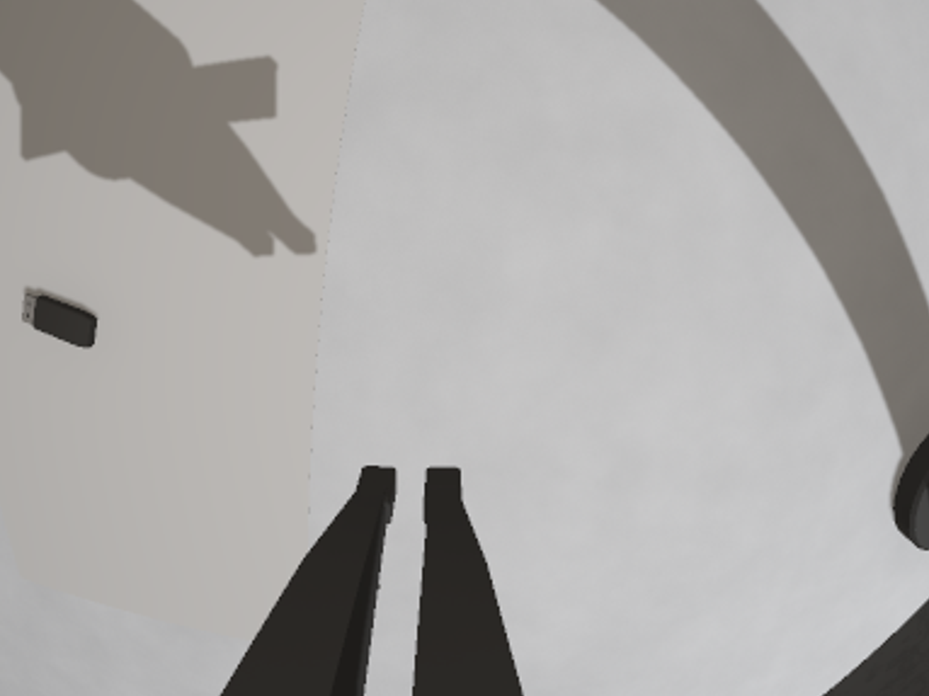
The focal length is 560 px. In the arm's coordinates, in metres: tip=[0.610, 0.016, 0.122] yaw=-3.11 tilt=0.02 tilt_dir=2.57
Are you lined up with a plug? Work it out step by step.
Plug: at (59, 321)
Going straight down, the gripper lands at: (422, 370)
Error right in the picture ≈ -0.174 m
Error up in the picture ≈ 0.028 m
Picture right, in the arm's axes = (cos(yaw), sin(yaw)) = (cos(-3.11), sin(-3.11)) = (-1.000, -0.032)
Picture up, in the arm's axes = (-sin(yaw), cos(yaw)) = (0.032, -1.000)
Move = error right * picture right + error up * picture up = -0.174 * (-1.000, -0.032) + 0.028 * (0.032, -1.000) = (0.175, -0.022) m
Goal = tip + move = (0.610, 0.016) + (0.175, -0.022) = (0.785, -0.006) m
Distance to move = sqrt(0.175^2 + (-0.022)^2) = 0.176 m
Lined up (within 0.02 m)? 0.176 >= 0.02, so no
